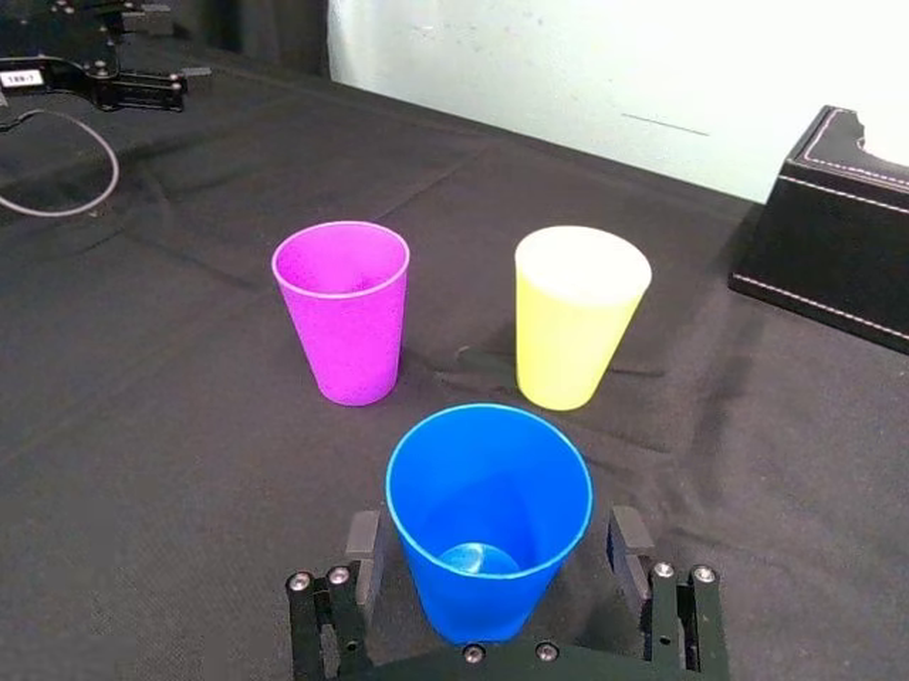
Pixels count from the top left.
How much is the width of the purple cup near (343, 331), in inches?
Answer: It measures about 2.1 in.
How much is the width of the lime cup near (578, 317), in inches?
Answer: It measures about 2.1 in.
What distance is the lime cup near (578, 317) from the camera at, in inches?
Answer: Roughly 9.7 in from the viewpoint.
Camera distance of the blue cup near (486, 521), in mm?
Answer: Roughly 234 mm.
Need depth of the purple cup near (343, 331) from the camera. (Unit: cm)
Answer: It's 25.4 cm away.
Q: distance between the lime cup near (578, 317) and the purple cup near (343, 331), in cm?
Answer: 10.6 cm
